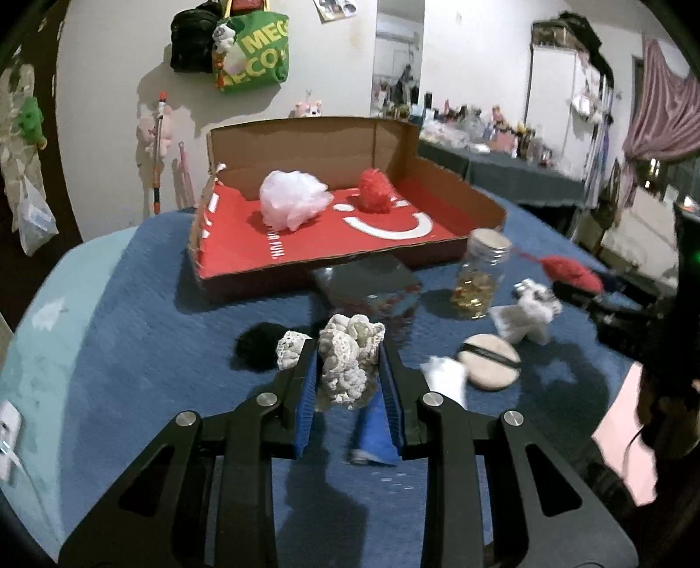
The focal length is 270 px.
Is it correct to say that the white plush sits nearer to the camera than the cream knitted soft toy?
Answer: No.
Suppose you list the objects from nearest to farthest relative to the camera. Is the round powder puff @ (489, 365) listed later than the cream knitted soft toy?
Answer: Yes.
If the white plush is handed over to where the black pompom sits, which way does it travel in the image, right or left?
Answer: Left.
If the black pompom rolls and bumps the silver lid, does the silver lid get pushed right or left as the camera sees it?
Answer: Right.
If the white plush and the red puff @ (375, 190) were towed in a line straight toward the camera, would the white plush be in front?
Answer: Yes.
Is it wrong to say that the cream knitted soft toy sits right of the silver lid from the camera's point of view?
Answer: Yes.
